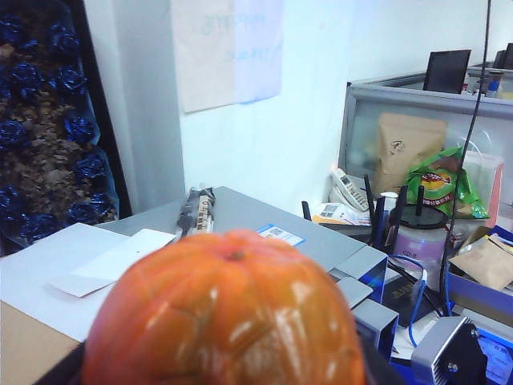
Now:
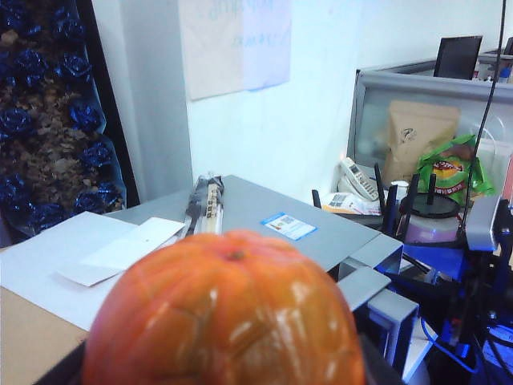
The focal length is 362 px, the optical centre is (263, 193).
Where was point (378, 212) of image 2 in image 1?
[368, 223]
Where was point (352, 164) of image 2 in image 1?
[343, 174]
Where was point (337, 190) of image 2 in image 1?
[329, 200]
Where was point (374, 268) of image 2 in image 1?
[358, 279]
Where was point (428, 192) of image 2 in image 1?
[416, 204]
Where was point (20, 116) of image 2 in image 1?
[15, 128]
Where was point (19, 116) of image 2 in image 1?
[14, 128]
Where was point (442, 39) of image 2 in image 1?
[432, 53]
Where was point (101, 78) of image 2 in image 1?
[95, 90]
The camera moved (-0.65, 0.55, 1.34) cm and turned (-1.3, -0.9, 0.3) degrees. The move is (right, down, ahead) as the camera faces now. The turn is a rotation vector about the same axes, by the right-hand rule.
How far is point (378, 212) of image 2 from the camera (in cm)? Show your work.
Same point in image 1: (368, 223)
Lens distortion: small
Without the rotation = (368, 223) rotated by (1.3, 0.9, -0.3) degrees = (374, 214)
Shift in x = 374 − 378 = -4 px, too small to triangulate
Depth by eye ≈ 101.4 cm
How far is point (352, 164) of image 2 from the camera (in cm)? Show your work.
Same point in image 1: (343, 174)
Lens distortion: small
Without the rotation = (343, 174) rotated by (1.3, 0.9, -0.3) degrees = (349, 165)
Shift in x = 349 − 352 = -3 px, too small to triangulate
Depth by eye ≈ 113.4 cm
